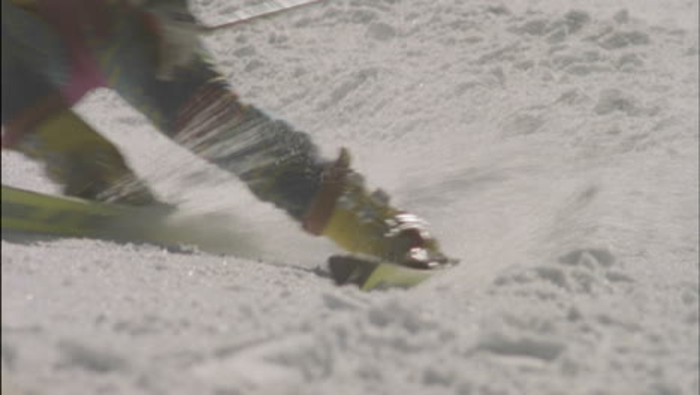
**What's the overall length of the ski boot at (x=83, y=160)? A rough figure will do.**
Around 1 foot, longest side.

